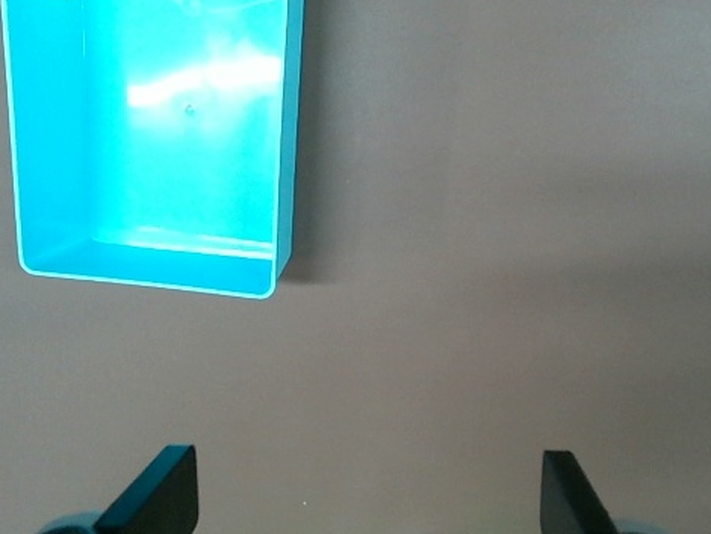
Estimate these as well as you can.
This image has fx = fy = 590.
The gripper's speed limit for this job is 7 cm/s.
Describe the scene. A bright blue, open-topped plastic bin sits on a plain grey-brown surface at the upper left, partly cut off by the top of the photo. Two dark gripper fingers show at the bottom edge, spread apart. The rest of the surface is bare.
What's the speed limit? The speed limit is 7 cm/s.
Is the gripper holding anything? No, the gripper is open and isn't holding or touching anything.
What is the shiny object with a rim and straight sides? An open plastic bin
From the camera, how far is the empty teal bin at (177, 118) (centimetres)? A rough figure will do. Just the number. 62
